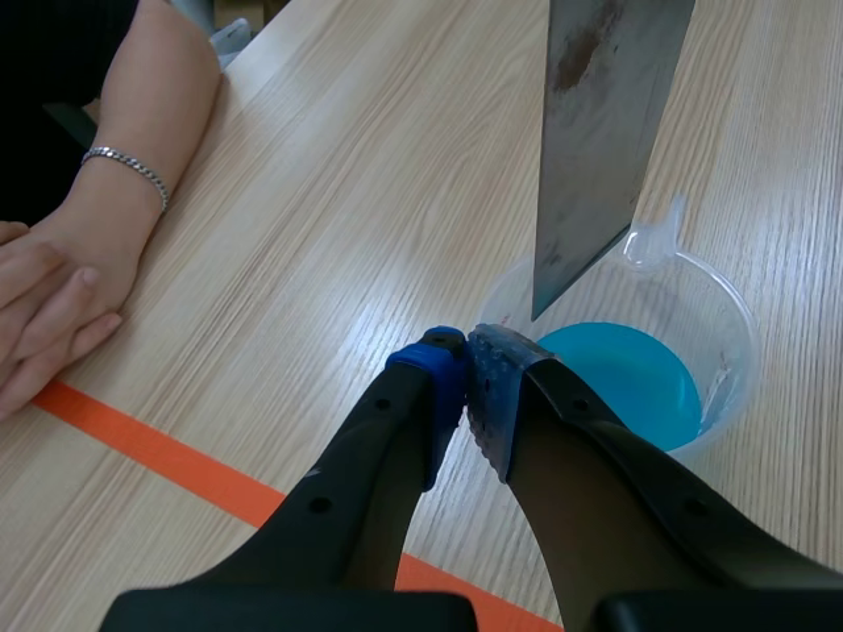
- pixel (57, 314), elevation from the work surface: 4.5 centimeters
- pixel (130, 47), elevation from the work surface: 7.2 centimeters
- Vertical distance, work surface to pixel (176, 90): 4.2 centimeters
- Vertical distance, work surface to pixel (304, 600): 20.0 centimeters
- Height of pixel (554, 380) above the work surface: 15.9 centimeters
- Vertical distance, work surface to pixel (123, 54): 7.0 centimeters
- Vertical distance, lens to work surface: 24.6 centimeters
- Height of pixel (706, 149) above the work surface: 0.0 centimeters
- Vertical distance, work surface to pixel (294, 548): 18.7 centimeters
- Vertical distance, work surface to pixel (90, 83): 5.2 centimeters
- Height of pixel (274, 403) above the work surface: 0.0 centimeters
